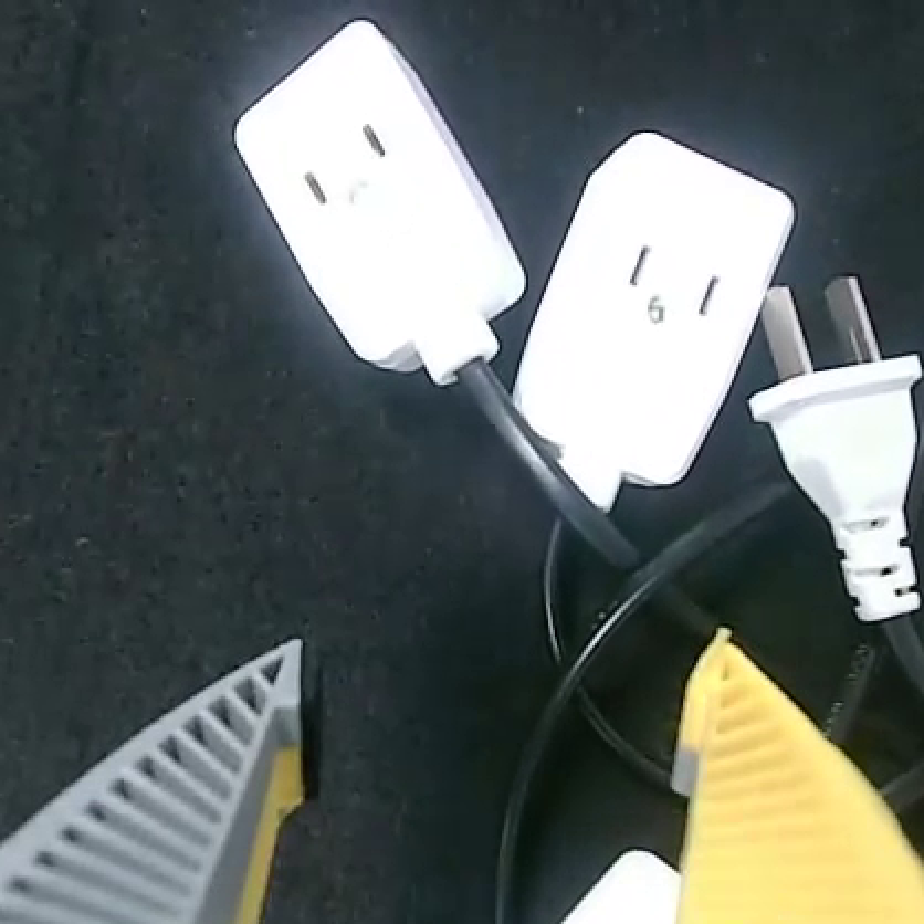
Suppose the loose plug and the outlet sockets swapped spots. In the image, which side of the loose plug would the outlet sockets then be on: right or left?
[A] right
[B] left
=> A
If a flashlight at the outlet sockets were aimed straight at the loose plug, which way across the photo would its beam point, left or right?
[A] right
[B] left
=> A
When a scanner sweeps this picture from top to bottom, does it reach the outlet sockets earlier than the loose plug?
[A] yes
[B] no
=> A
